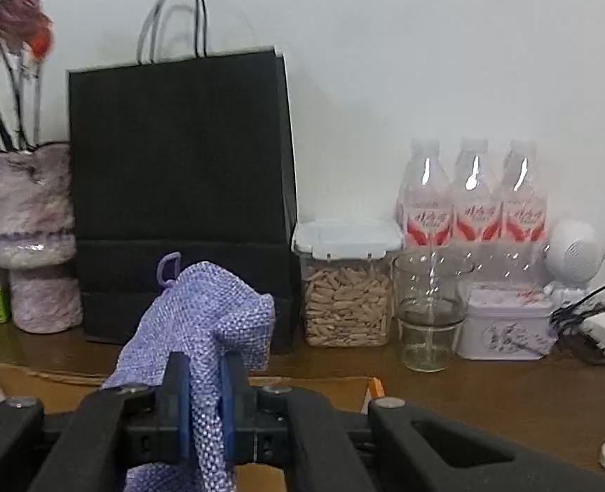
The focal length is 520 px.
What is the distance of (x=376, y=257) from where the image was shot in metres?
0.554

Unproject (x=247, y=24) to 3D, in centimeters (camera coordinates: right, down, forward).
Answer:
(-6.2, -27.7, 61.2)

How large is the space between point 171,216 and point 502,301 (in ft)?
1.258

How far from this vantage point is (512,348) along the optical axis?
1.782 feet

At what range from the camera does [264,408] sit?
0.332 ft

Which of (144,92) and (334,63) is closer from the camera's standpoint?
(144,92)

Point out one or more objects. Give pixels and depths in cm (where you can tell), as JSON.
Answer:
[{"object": "matt black paper bag", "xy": [182, 183], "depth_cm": 55.9}, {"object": "mottled glossy vase", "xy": [35, 239], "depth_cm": 58.2}, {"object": "glass tumbler", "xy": [431, 309]}, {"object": "lilac cloth", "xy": [203, 330]}, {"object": "table", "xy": [484, 408], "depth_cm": 46.0}]

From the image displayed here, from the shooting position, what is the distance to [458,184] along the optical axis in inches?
24.19

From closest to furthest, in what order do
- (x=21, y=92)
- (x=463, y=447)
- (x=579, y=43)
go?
(x=463, y=447)
(x=21, y=92)
(x=579, y=43)

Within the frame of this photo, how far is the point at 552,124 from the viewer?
61.2cm

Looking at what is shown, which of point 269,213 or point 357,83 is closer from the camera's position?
point 269,213

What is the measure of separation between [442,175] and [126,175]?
14.61 inches

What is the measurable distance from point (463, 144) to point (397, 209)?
117 mm

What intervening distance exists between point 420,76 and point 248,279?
32.4 cm

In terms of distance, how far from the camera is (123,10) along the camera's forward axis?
0.613 metres

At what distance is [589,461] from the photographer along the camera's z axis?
366 millimetres

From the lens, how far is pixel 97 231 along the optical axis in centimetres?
58.1

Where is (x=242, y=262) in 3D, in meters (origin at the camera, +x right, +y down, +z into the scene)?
(-0.066, 0.018, 0.569)
